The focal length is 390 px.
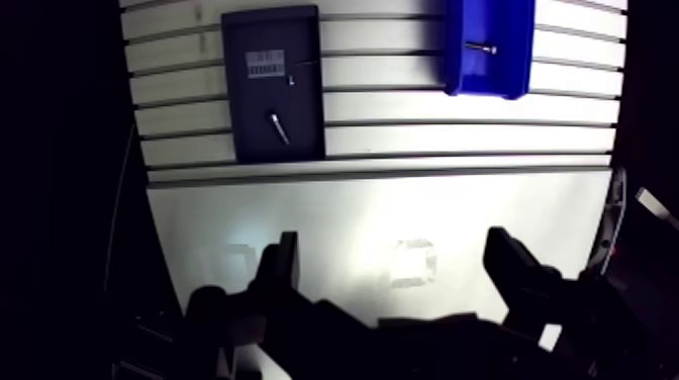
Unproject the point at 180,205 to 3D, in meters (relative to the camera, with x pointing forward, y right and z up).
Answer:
(0.579, -0.226, -0.018)

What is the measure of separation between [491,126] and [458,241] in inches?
7.63

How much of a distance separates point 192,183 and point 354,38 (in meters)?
0.319

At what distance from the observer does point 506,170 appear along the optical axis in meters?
0.565

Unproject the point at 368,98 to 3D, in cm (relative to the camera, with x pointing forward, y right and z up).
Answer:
(52.3, 6.0, 13.2)

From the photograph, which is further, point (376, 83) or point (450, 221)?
point (450, 221)

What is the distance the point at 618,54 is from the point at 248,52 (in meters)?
0.594

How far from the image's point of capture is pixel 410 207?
58.3 centimetres

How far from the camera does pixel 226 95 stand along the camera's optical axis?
0.491 metres

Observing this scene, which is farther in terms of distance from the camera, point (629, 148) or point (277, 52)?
point (629, 148)

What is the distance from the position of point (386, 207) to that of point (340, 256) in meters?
0.111

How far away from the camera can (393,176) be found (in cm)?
56.4

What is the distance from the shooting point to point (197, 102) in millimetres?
526

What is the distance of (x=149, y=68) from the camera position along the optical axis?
1.647 feet

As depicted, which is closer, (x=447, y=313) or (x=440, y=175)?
(x=440, y=175)

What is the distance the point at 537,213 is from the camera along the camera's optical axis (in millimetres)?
588

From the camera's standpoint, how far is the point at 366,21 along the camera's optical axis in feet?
1.569
